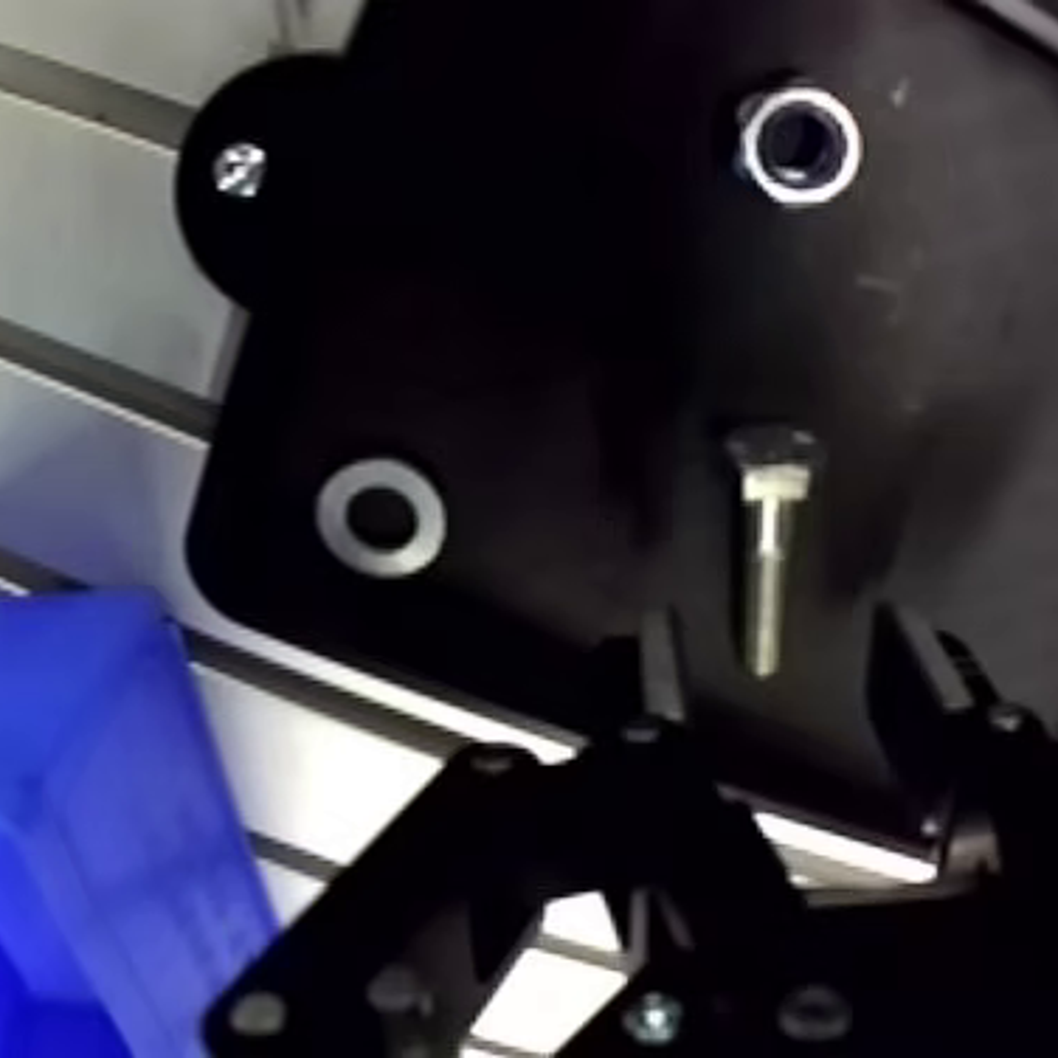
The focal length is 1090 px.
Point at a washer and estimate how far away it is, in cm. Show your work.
Position in the image: (386, 564)
Edge pixels: (319, 519), (445, 519)
Size in the image = 445 - 319 = 126 px
Physical size ~ 2.3 cm
Depth = focal length * physical size / size in the image = 1090 * 2.3 / 126 = 19.9 cm
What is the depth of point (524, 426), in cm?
18.4
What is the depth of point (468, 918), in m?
0.113
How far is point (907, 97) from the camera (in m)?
0.156
